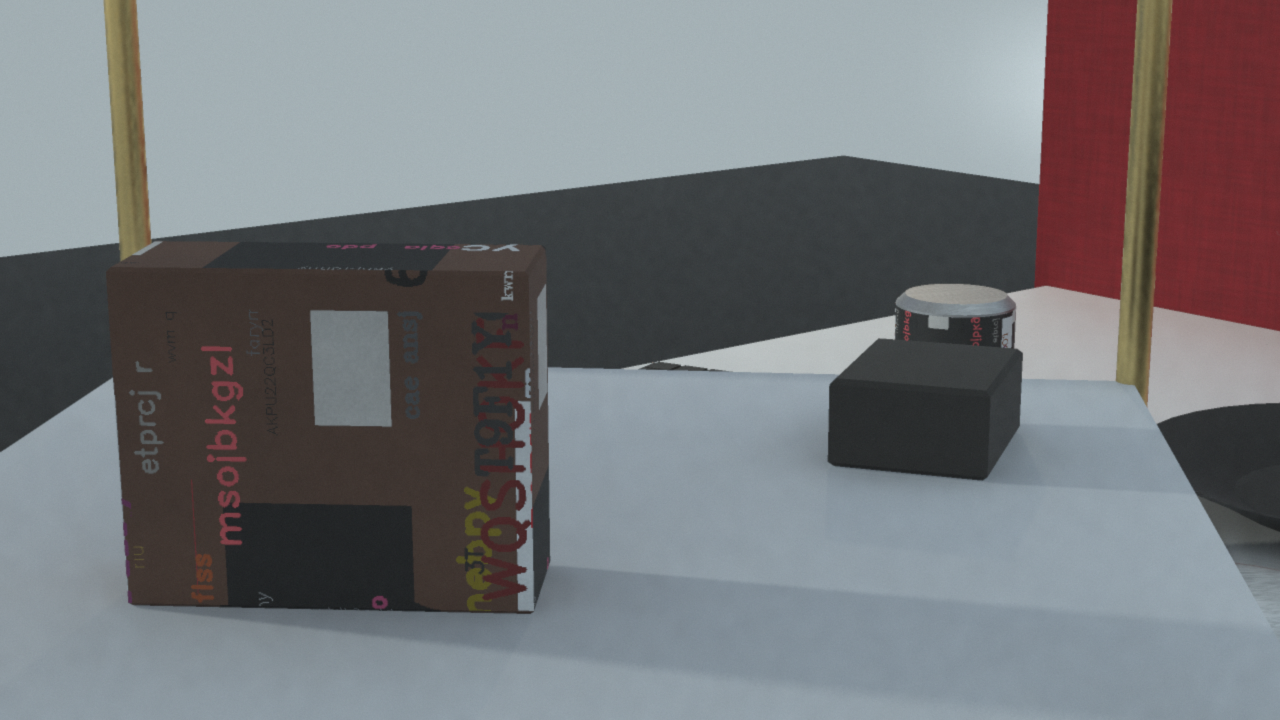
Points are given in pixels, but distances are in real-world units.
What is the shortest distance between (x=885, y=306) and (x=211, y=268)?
4.369 metres

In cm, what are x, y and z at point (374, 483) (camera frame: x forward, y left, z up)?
(38.4, 5.2, -2.4)

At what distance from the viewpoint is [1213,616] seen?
38.7 cm

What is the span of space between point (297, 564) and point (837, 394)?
15.3cm

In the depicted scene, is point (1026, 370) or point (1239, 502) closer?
point (1239, 502)

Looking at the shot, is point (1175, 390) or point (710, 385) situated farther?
point (1175, 390)

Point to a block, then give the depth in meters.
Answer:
(925, 408), 0.475 meters

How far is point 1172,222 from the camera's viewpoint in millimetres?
1455

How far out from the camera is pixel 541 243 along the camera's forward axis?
552.7cm

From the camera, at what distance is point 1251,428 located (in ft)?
3.573

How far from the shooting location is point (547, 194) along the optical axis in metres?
6.405

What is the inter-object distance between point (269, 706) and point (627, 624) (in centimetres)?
7.4

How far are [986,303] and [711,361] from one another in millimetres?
475

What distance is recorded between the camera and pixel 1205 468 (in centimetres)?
103.7

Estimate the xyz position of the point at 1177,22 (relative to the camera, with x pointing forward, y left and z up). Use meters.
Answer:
(1.426, -0.393, 0.247)

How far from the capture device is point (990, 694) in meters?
0.350

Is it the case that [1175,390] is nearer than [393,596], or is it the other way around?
[393,596]

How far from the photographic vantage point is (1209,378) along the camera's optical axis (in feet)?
4.149
